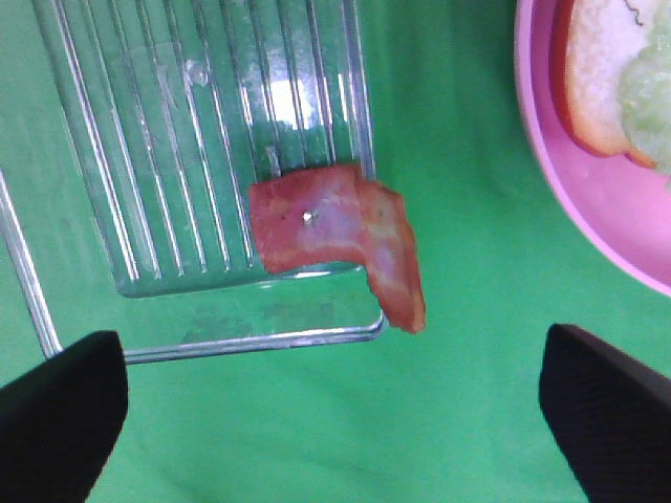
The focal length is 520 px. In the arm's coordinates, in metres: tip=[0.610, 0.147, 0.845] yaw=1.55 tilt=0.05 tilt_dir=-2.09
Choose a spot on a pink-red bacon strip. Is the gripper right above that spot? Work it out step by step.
Pink-red bacon strip: pixel (316, 215)
Where the gripper would land: (340, 219)
Error right in the picture ≈ -0.010 m
Error up in the picture ≈ 0.001 m
Picture right, in the arm's axes = (cos(yaw), sin(yaw)) = (cos(1.55), sin(1.55)) = (0.021, 1.000)
Picture up, in the arm's axes = (-sin(yaw), cos(yaw)) = (-1.000, 0.021)
Move = error right × picture right + error up × picture up = -0.010 × (0.021, 1.000) + 0.001 × (-1.000, 0.021) = (-0.001, -0.010) m
New position = tip + move = (0.610, 0.147) + (-0.001, -0.010) = (0.609, 0.137) m
Distance to move = √((-0.001)² + (-0.010)²) = 0.010 m
Lined up (within 0.02 m)? 0.010 < 0.02, so yes
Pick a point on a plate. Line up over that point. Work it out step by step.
Plate: pixel (615, 199)
Where the gripper would land: (340, 219)
Error right in the picture ≈ 0.109 m
Error up in the picture ≈ 0.014 m
Picture right, in the arm's axes = (cos(yaw), sin(yaw)) = (cos(1.55), sin(1.55)) = (0.021, 1.000)
Picture up, in the arm's axes = (-sin(yaw), cos(yaw)) = (-1.000, 0.021)
Move = error right × picture right + error up × picture up = 0.109 × (0.021, 1.000) + 0.014 × (-1.000, 0.021) = (-0.012, 0.109) m
New position = tip + move = (0.610, 0.147) + (-0.012, 0.109) = (0.598, 0.256) m
Distance to move = √((-0.012)² + 0.109²) = 0.110 m
Lined up already (within 0.02 m)? 0.110 ≥ 0.02, so no
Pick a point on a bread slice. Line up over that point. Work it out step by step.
Bread slice: pixel (600, 36)
Where the gripper would land: (340, 219)
Error right in the picture ≈ 0.087 m
Error up in the picture ≈ 0.075 m
Picture right, in the arm's axes = (cos(yaw), sin(yaw)) = (cos(1.55), sin(1.55)) = (0.021, 1.000)
Picture up, in the arm's axes = (-sin(yaw), cos(yaw)) = (-1.000, 0.021)
Move = error right × picture right + error up × picture up = 0.087 × (0.021, 1.000) + 0.075 × (-1.000, 0.021) = (-0.073, 0.089) m
New position = tip + move = (0.610, 0.147) + (-0.073, 0.089) = (0.537, 0.236) m
Distance to move = √((-0.073)² + 0.089²) = 0.115 m
Lined up already (within 0.02 m)? 0.115 ≥ 0.02, so no
